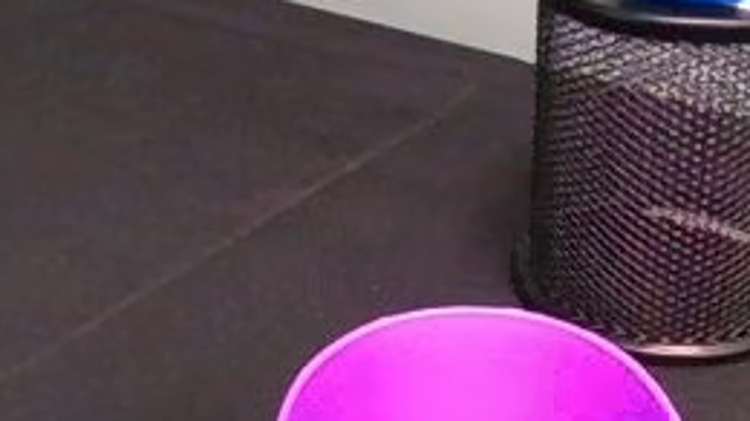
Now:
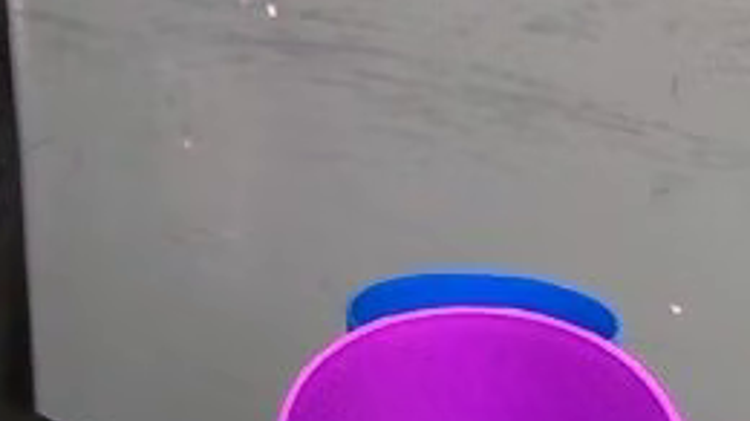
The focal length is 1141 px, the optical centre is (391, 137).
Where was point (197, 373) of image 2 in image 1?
[342, 1]
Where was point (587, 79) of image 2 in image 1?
out of view
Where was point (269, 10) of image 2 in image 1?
out of view
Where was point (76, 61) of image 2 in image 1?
out of view
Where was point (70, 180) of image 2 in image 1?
out of view
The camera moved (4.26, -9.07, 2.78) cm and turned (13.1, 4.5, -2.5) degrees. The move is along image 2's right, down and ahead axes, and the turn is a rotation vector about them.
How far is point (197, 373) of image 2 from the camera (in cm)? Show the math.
Same point in image 1: (342, 1)
Lens distortion: small
Corrected for the turn = (342, 1) rotated by (-13.1, -4.5, 2.5) degrees = (252, 259)
Parallax in y = 259 - 373 = -114 px
Pixels from centre = 259 - 137 = 122 px
Depth = (focal length * move down - pixels from centre * move ahead) / parallax = (1141 * (-9.07) - 122 * 2.78) / (-114) = (-10348.87 - 339.16) / (-114) = -10688.03 / (-114) = 93.8 cm
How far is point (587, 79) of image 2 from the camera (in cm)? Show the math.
Same point in image 1: out of view, so can't triangulate
Depth by eye: about 67.5 cm
